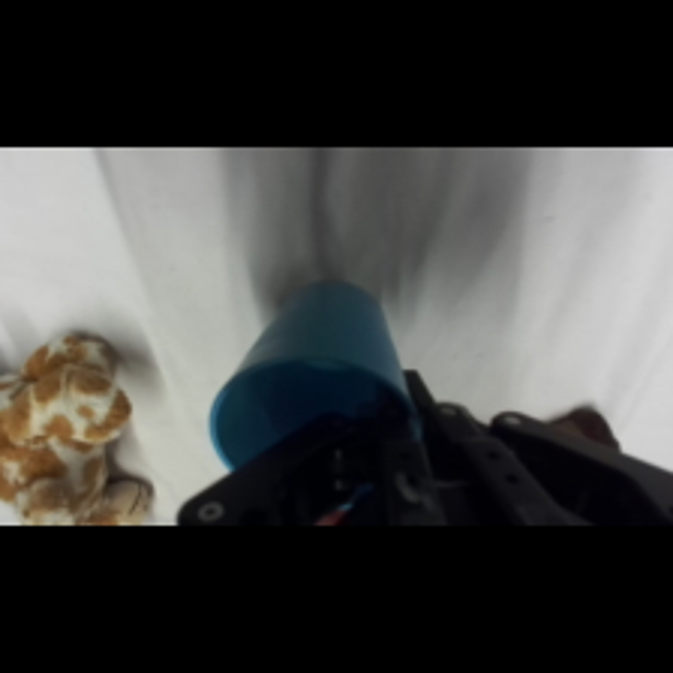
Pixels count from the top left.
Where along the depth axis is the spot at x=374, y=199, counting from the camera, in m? 0.191 metres
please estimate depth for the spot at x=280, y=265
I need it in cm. 20.6 centimetres
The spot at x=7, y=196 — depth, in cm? 19.2 centimetres
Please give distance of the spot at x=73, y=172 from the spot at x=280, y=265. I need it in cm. 11.4 centimetres
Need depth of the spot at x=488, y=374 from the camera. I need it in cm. 23.4 centimetres
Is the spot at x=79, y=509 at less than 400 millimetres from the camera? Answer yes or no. Yes
